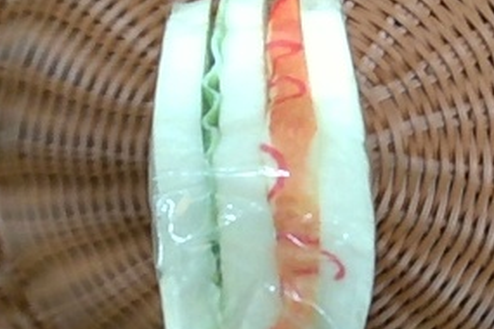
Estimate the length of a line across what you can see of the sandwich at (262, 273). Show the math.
Real size ≈ 4.6 cm
Edge pixels: (158, 281), (373, 266)
Size in the image = sqrt((373 - 158)^2 + (281 - 266)^2) = 216 px
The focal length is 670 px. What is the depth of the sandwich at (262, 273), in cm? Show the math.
Distance = focal length * real size / size in the image = 670 * 4.6 / 216 = 14.3 cm
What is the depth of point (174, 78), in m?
0.167
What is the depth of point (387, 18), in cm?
22.7
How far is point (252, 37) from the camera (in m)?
0.173
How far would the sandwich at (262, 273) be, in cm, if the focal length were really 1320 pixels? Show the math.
Distance = focal length * real size / size in the image = 1320 * 4.6 / 216 = 28.1 cm
